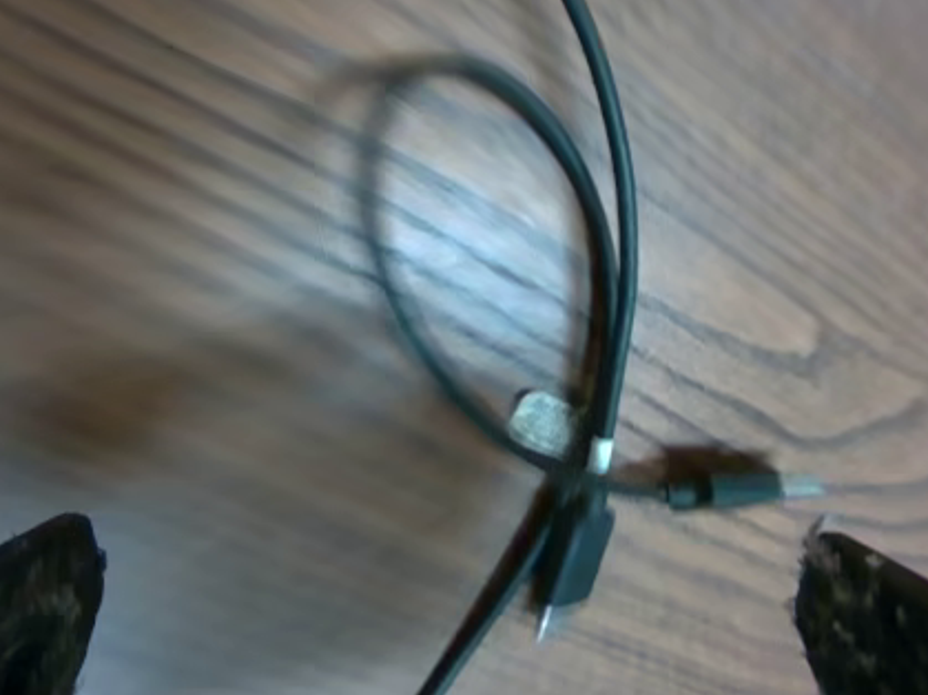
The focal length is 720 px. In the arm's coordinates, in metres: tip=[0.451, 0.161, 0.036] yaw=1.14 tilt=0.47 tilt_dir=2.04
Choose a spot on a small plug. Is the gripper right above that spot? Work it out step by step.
Small plug: at (581, 527)
Where the gripper would land: (389, 472)
Offset right in the picture ≈ 0.038 m
Offset up in the picture ≈ -0.013 m
Picture right, in the arm's axes = (cos(yaw), sin(yaw)) = (cos(1.14), sin(1.14)) = (0.418, 0.909)
Picture up, in the arm's axes = (-sin(yaw), cos(yaw)) = (-0.909, 0.418)
Move = offset right × picture right + offset up × picture up = 0.038 × (0.418, 0.909) + (-0.013) × (-0.909, 0.418) = (0.028, 0.029) m
Goal = tip + move = (0.451, 0.161) + (0.028, 0.029) = (0.479, 0.190) m
Distance to move = √(0.028² + 0.029²) = 0.040 m
Lined up (within 0.02 m)? 0.040 ≥ 0.02, so no
